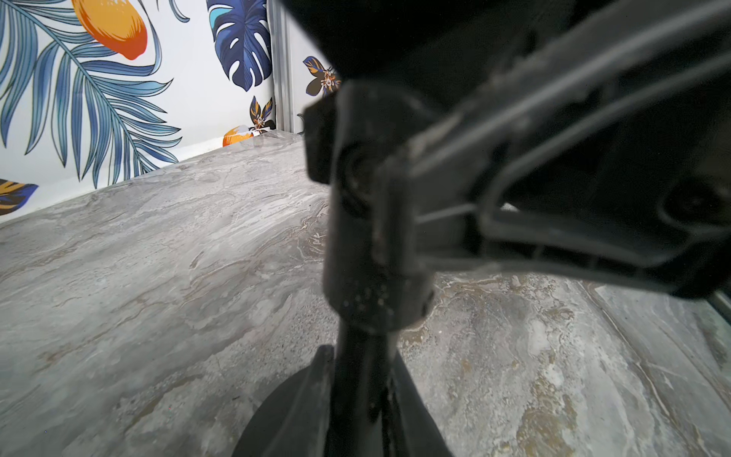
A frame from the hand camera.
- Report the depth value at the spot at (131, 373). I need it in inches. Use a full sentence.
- The camera's distance to the spot at (131, 373) comes out to 6.2 inches.
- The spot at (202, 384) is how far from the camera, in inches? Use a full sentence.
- Measured from the camera, the spot at (202, 384) is 6.2 inches away.
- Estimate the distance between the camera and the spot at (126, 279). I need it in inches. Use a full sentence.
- From the lens, the spot at (126, 279) is about 8.5 inches away.
